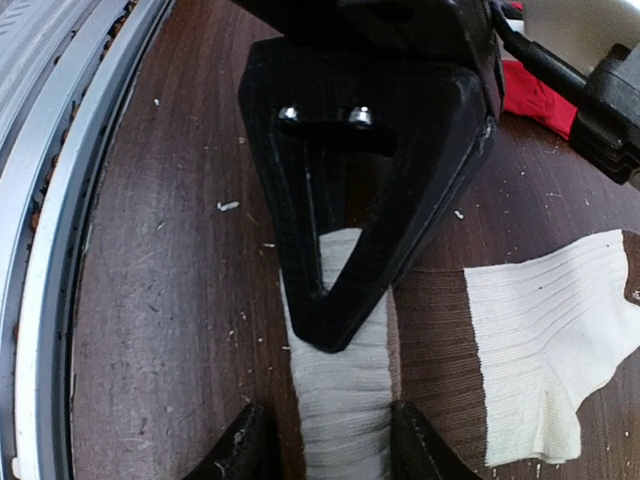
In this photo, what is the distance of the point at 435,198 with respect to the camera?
77 mm

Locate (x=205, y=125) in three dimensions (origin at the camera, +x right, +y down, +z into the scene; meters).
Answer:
(-0.051, -0.048, 0.134)

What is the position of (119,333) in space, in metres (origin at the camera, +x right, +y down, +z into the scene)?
(-0.066, 0.031, 0.093)

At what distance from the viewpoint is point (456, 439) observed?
0.106m

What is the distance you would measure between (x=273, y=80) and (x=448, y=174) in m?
0.051

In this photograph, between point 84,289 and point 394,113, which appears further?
point 84,289

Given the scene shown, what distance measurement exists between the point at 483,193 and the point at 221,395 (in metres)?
0.149

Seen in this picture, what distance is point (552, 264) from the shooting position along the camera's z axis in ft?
0.497

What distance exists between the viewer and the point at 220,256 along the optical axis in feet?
0.371

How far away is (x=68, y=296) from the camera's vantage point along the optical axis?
0.309 feet

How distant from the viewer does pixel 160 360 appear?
0.308ft

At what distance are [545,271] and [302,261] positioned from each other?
0.132 metres

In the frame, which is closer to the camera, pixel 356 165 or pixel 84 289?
pixel 84 289

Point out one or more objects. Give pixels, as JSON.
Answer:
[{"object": "broad brown band", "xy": [434, 335]}]

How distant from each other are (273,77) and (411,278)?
0.289ft

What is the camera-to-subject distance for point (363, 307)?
0.285 feet

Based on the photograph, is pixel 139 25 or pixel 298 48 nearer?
pixel 298 48

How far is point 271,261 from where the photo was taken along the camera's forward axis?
0.385 feet
